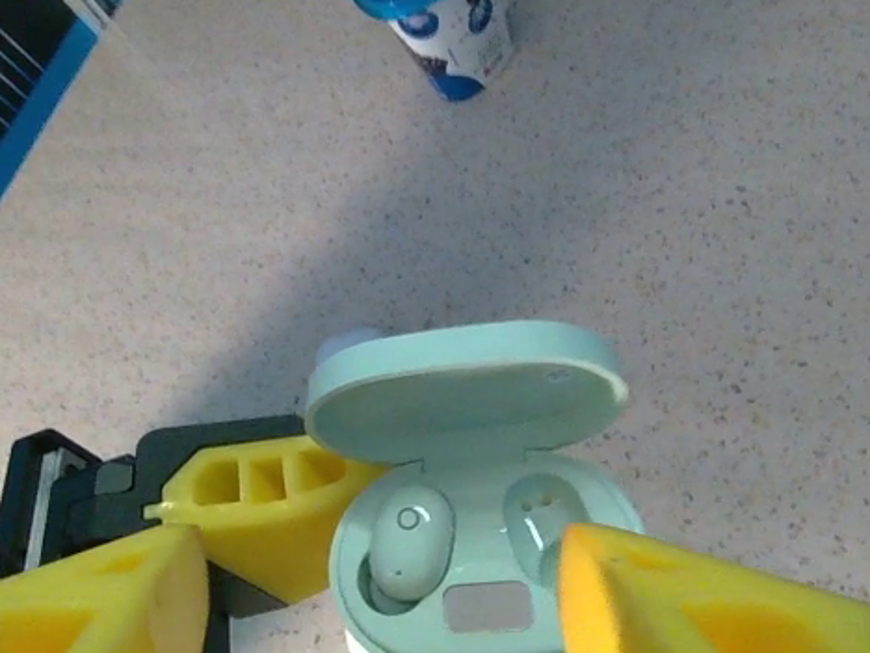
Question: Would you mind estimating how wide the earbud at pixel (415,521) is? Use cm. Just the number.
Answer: 1.5

